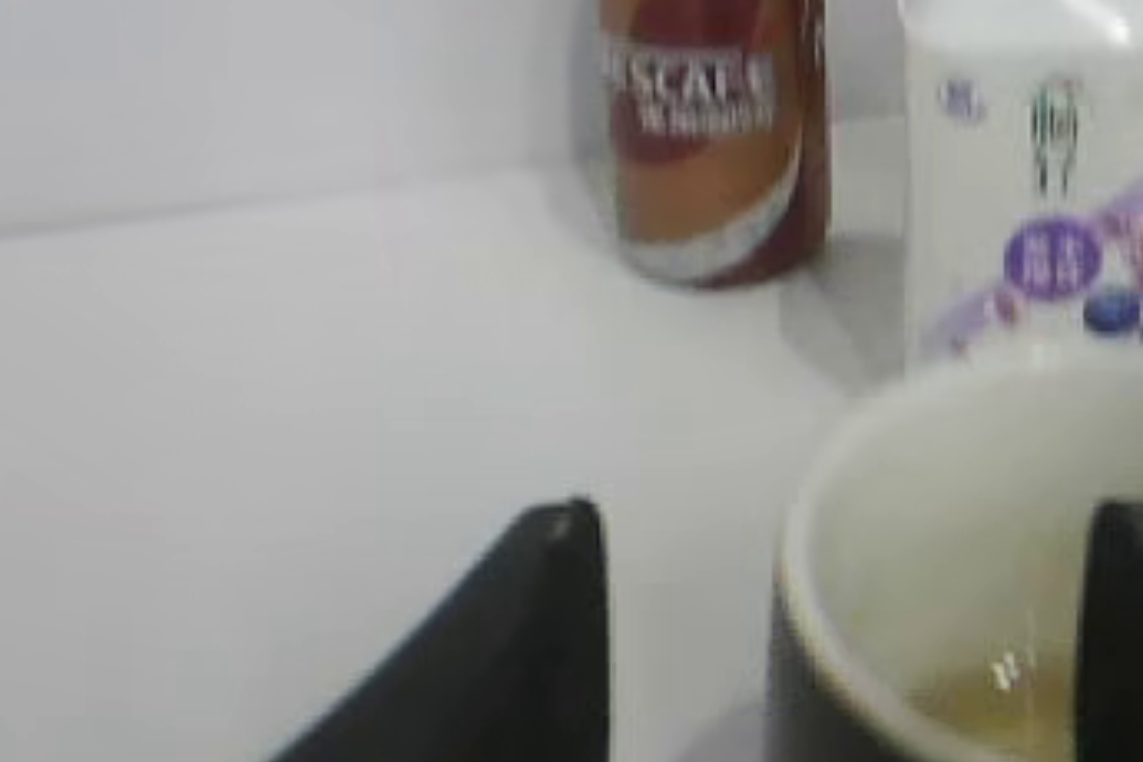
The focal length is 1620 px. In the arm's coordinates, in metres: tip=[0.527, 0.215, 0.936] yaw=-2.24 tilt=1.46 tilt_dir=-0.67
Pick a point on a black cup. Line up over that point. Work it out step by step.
Black cup: pixel (1002, 405)
Going straight down, the gripper lands: below the picture
Offset right in the picture: about 0.024 m
Offset up in the picture: about 0.088 m
Picture right, in the arm's axes = (cos(yaw), sin(yaw)) = (cos(-2.24), sin(-2.24)) = (-0.620, -0.784)
Picture up, in the arm's axes = (-sin(yaw), cos(yaw)) = (0.784, -0.620)
Move = offset right * picture right + offset up * picture up = 0.024 * (-0.620, -0.784) + 0.088 * (0.784, -0.620) = (0.054, -0.073) m
Goal = tip + move = (0.527, 0.215) + (0.054, -0.073) = (0.581, 0.142) m
Distance to move = sqrt(0.054^2 + (-0.073)^2) = 0.091 m
Already lined up (within 0.02 m)? 0.091 >= 0.02, so no
